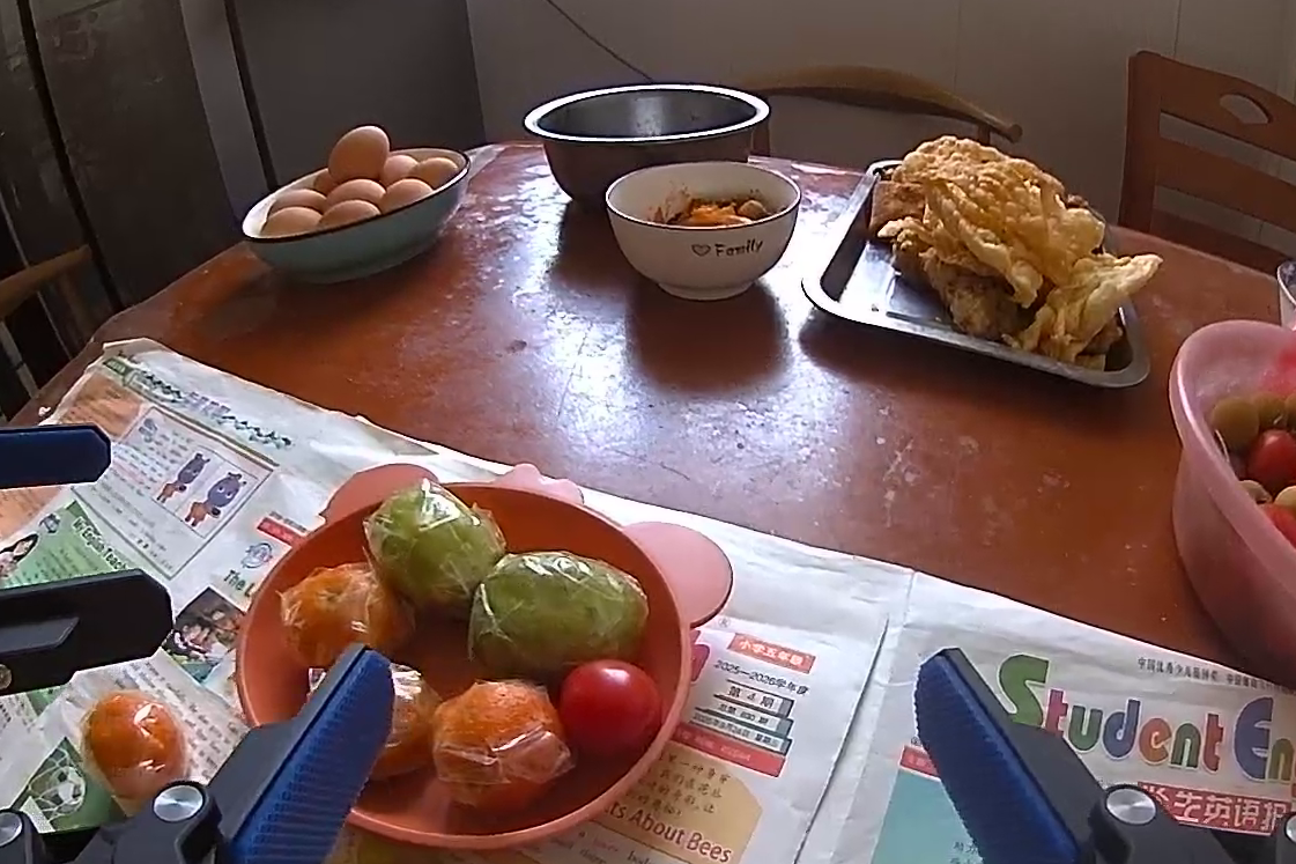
**Question:** How wide is the tomato at (606,698) where the fingers would close on it? (in centimetres)
**Answer:** about 2.9cm

**Question:** Quick one: the orange plate or the tomato at (606,698), which is farther out from the camera?
**Answer:** the orange plate

